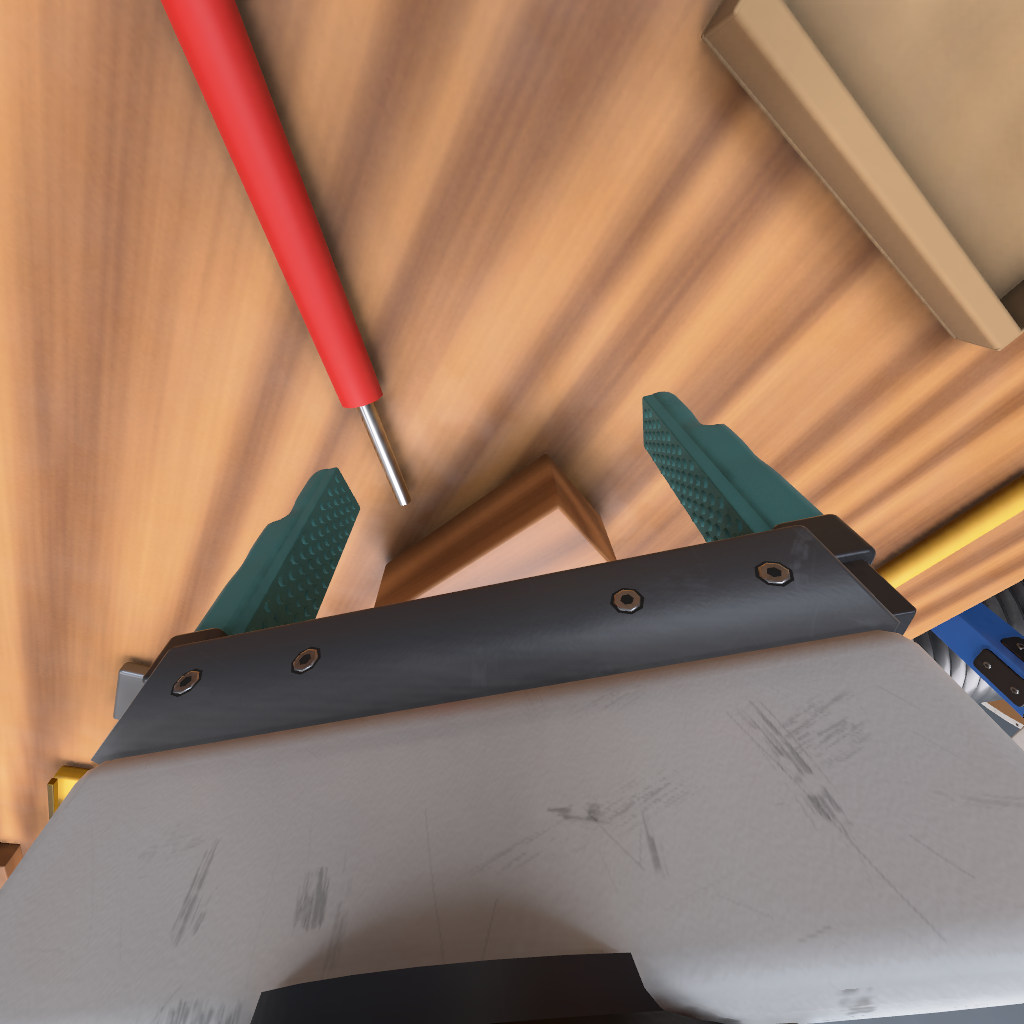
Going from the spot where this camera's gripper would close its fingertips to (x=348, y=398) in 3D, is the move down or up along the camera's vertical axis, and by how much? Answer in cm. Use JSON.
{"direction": "up", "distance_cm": 3.0}

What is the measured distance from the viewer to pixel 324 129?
14.3 cm

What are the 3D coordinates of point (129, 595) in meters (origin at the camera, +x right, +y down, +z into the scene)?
(-0.256, 0.056, 0.273)

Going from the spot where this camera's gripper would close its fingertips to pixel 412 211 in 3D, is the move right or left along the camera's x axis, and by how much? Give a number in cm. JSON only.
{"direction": "left", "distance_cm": 3.1}

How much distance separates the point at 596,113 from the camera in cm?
14.4

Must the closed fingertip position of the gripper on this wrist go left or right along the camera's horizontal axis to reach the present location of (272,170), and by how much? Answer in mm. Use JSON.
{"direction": "left", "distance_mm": 71}

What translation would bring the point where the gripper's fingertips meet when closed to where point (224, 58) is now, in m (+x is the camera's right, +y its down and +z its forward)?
(-0.076, -0.112, -0.032)

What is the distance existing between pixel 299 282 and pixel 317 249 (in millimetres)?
14

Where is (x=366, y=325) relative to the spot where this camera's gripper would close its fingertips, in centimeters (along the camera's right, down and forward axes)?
(-5.7, -6.2, 3.0)

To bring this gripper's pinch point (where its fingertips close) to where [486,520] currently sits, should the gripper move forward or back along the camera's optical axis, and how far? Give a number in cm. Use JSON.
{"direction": "forward", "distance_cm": 6.6}

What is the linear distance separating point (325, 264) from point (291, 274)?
0.042 feet

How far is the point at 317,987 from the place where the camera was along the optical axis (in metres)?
0.032

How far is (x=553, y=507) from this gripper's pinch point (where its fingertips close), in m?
0.048

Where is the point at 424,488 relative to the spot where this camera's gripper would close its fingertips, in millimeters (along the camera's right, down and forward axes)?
(-43, 7, 83)

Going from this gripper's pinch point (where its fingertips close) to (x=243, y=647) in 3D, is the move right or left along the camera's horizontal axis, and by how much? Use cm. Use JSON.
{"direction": "left", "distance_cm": 3.8}

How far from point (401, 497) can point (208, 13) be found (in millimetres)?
172

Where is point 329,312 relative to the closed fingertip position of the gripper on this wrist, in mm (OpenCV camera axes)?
(-64, -58, 10)

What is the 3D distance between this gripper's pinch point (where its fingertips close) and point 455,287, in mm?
80

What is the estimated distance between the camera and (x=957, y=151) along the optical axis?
6.06 inches

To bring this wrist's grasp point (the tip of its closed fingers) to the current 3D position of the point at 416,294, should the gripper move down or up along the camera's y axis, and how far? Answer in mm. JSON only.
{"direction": "up", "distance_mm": 72}
